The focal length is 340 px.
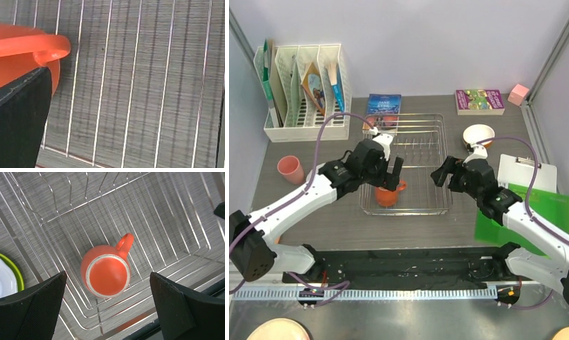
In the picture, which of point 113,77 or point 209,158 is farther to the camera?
point 113,77

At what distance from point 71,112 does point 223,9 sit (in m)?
0.178

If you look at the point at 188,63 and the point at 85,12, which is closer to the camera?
the point at 188,63

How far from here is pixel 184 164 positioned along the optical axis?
28.1cm

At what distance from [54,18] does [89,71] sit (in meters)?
0.073

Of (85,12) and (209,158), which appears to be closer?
(209,158)

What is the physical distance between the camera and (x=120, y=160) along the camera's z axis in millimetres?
317

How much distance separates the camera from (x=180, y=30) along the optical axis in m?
0.278

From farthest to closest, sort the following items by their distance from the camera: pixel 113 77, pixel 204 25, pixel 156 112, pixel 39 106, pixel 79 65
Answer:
pixel 79 65
pixel 113 77
pixel 156 112
pixel 204 25
pixel 39 106

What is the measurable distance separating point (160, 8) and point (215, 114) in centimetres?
10.0

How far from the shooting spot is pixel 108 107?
0.323 m

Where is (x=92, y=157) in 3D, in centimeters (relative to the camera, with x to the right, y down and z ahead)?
(-1.8, 6.7, 33.5)

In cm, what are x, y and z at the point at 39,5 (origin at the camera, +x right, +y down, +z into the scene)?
(-7.9, -8.6, 37.2)

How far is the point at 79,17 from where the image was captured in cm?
34.1

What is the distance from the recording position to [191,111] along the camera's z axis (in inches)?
10.85

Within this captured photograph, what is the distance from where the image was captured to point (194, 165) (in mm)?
276

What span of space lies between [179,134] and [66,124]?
0.122 meters

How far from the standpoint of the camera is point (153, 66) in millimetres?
294

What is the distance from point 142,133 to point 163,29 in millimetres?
92

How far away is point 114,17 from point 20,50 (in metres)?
0.099

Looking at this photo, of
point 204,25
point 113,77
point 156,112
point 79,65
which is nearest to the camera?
point 204,25

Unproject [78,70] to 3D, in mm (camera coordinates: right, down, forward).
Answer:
(-33, -14, 343)

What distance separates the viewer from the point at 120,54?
1.027 ft
